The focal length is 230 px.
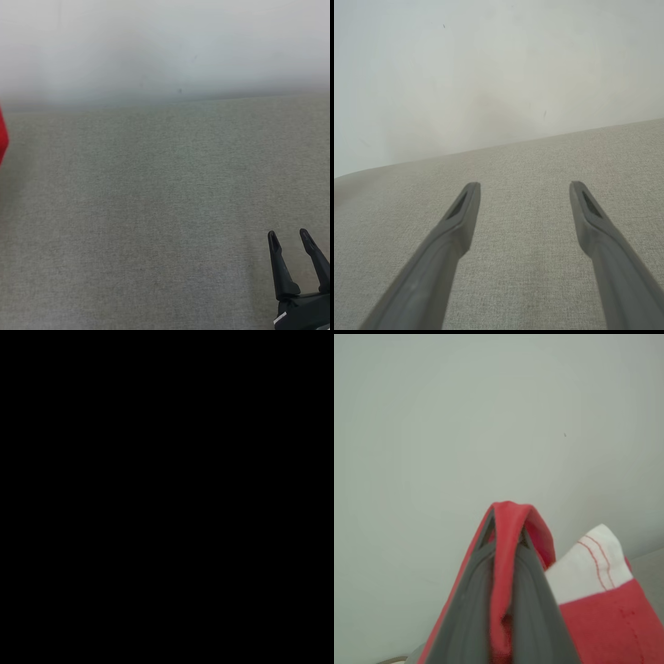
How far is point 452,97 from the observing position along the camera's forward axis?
594mm

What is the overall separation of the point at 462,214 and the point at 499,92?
0.504 meters

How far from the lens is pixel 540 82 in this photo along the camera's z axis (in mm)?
518

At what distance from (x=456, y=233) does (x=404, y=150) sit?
0.681 metres

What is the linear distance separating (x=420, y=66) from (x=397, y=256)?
18.66 inches

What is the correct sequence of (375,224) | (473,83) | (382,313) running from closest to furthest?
(382,313), (375,224), (473,83)

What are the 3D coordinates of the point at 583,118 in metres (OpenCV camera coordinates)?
(0.204, -0.113, 0.526)

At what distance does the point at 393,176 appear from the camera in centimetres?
44.6

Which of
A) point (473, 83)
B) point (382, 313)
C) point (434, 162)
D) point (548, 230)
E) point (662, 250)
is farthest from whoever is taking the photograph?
point (473, 83)

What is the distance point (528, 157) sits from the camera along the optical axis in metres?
0.345

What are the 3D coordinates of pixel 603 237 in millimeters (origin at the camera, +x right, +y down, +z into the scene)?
(36, 25, 72)

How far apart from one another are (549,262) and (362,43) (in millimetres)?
660

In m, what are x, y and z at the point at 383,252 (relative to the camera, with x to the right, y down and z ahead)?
(-0.127, 0.097, 0.261)

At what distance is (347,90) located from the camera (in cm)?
66.5

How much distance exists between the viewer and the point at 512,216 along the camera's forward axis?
23.6 cm

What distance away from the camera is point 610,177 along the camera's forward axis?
0.239 meters

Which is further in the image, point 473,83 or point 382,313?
point 473,83

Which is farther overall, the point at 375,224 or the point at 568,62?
the point at 568,62

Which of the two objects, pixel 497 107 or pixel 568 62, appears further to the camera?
pixel 497 107

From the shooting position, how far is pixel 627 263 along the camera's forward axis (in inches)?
2.38

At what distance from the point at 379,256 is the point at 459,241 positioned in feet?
0.724

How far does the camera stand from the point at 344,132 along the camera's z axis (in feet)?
2.419

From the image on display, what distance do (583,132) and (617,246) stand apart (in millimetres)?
352
